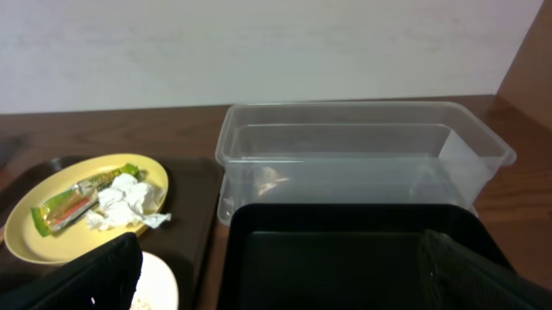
How far does the TCP still need to travel forward to reach the level of the yellow plate near x=50, y=250? Give it in cm.
16.8
how far is the yellow plate near x=50, y=250 off the gripper centerline, left or right? Give it in cm. Use signs: + is right.
-25.6
